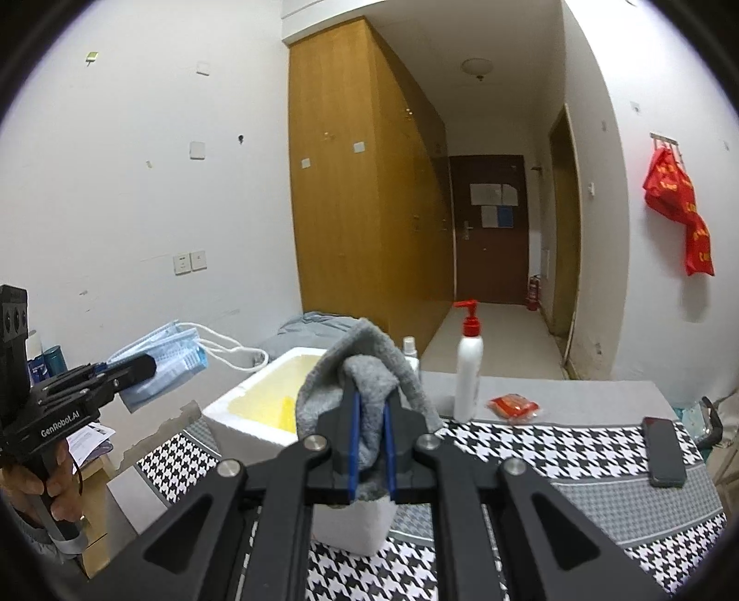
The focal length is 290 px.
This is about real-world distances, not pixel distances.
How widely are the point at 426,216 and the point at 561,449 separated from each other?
224.5 centimetres

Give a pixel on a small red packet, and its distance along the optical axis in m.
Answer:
[514,407], 0.407 m

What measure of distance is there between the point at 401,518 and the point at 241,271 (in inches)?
53.09

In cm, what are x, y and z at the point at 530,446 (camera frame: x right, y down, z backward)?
(24.1, 19.7, -34.2)

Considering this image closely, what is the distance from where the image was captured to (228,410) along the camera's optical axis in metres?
0.242

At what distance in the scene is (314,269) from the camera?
5.561 feet

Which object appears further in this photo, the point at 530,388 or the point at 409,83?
the point at 409,83

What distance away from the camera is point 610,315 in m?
1.084

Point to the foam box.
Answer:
(240, 416)

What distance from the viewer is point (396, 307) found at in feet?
5.621

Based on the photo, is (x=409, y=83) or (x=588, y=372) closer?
(x=588, y=372)

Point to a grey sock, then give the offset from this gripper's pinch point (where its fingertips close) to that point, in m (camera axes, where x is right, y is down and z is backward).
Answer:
(365,370), offset (-0.003, -0.013, 0.012)

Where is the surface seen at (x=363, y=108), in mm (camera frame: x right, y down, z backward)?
(-35, -1135, -1258)

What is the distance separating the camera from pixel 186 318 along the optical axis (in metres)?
1.052

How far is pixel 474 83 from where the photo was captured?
197.9 cm

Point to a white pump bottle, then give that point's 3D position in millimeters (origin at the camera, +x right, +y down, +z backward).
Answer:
[468,370], at (145, 83, -398)

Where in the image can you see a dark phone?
(665, 451)

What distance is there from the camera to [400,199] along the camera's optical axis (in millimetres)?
1699

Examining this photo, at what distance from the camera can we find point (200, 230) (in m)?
1.075

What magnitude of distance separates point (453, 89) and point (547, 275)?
2.292 metres

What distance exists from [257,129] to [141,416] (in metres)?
1.554

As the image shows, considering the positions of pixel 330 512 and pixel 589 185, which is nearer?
pixel 330 512
